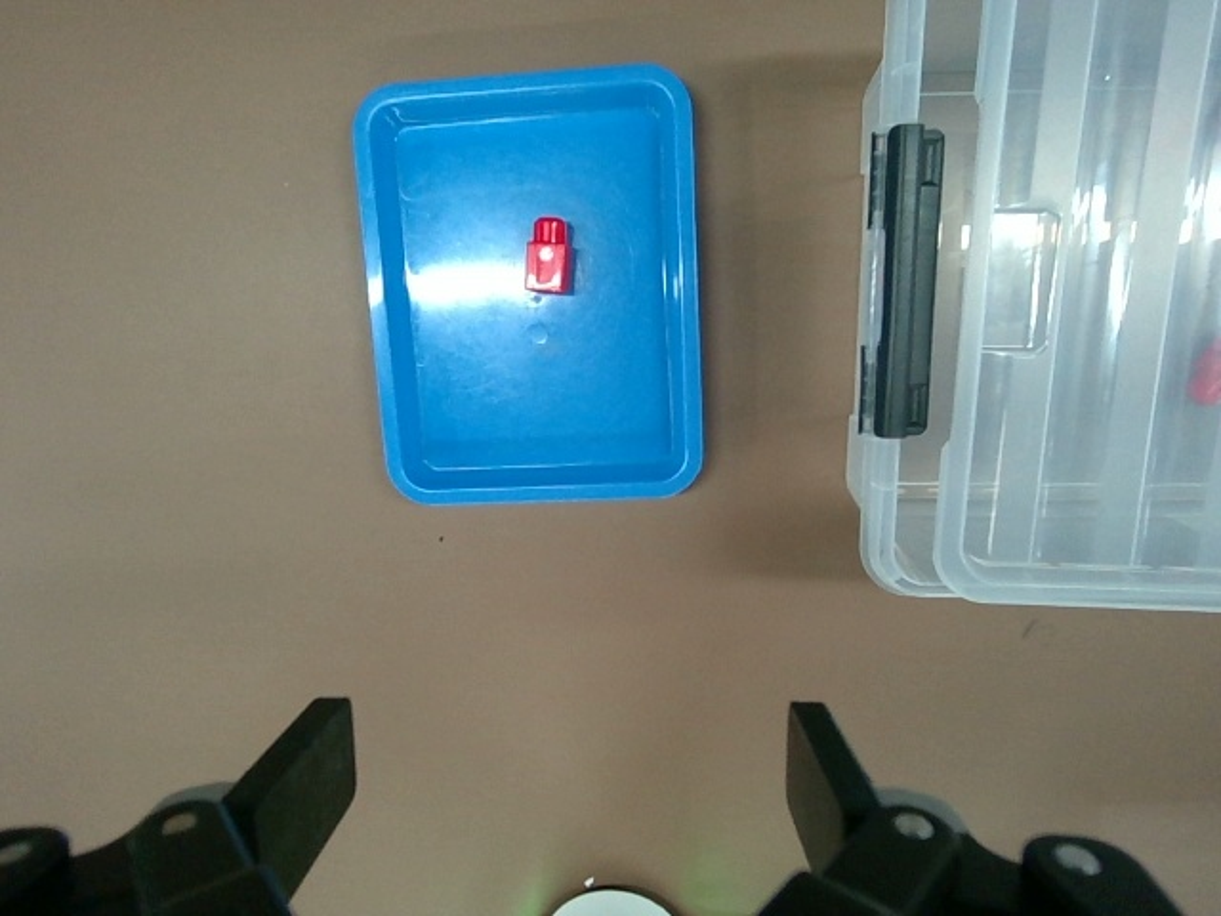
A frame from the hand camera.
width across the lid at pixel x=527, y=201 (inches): 10.3
